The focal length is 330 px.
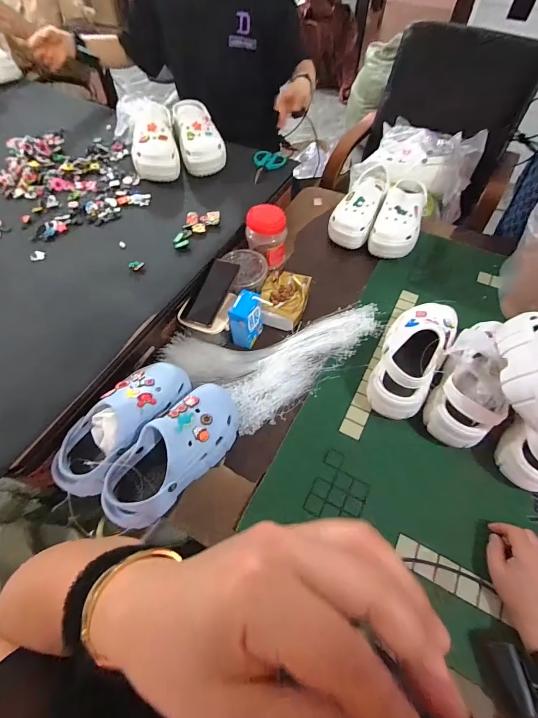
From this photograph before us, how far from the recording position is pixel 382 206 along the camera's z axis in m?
0.837

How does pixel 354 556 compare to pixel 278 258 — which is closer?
pixel 354 556

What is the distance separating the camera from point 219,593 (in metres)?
0.119

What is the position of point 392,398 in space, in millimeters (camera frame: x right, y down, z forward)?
(216, 69, 571)

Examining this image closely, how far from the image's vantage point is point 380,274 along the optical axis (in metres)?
0.843

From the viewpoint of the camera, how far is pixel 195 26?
0.955m

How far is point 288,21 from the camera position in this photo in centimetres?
96.7

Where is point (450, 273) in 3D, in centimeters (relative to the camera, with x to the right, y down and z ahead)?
(44.9, -21.3, 81.2)

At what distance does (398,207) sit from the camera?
2.690 feet

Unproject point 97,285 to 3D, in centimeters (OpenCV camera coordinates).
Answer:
(-36.0, -15.4, 69.1)

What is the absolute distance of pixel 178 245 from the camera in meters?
0.717

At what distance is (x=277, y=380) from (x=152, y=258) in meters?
0.378

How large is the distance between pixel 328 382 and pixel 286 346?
114 mm

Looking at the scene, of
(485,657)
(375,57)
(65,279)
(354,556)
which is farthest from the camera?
(375,57)

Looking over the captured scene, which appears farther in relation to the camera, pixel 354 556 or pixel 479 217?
pixel 479 217

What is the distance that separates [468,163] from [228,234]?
2.879 feet

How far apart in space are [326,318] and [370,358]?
13.0 cm

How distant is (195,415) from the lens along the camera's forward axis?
1.760 ft

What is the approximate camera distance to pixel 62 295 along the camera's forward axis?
0.669 metres

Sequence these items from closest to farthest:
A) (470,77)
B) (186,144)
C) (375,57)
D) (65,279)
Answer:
(65,279) → (186,144) → (470,77) → (375,57)

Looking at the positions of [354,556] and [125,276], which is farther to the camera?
[125,276]

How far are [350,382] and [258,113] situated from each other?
1.007m

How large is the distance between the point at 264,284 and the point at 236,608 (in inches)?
27.63
